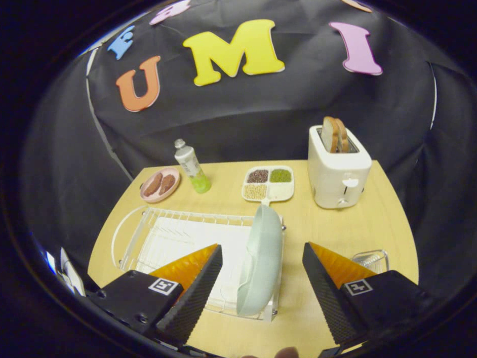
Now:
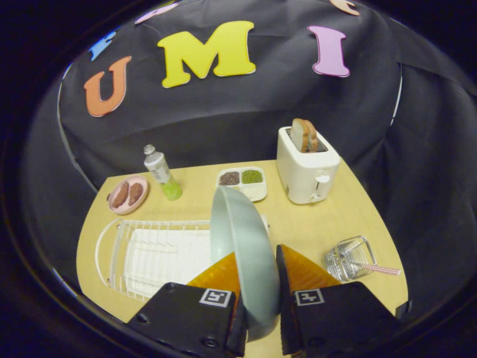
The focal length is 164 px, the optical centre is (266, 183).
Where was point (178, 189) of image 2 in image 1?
[207, 183]
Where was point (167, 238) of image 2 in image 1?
[186, 228]
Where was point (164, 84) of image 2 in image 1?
[196, 82]
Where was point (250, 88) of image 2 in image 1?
[282, 86]
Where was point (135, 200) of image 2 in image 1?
[166, 190]
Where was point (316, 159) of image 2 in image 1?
[345, 160]
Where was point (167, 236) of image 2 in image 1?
[186, 226]
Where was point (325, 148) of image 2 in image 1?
[356, 149]
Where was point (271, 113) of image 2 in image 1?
[304, 111]
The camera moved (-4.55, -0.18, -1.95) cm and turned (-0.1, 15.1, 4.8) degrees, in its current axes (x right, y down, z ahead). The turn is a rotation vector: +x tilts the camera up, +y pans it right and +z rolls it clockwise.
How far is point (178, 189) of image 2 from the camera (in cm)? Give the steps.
In image 1: (207, 183)
Lens distortion: too large to triangulate
Depth ≈ 47.3 cm
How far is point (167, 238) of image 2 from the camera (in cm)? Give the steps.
In image 1: (186, 228)
Lens distortion: too large to triangulate
Depth ≈ 35.5 cm
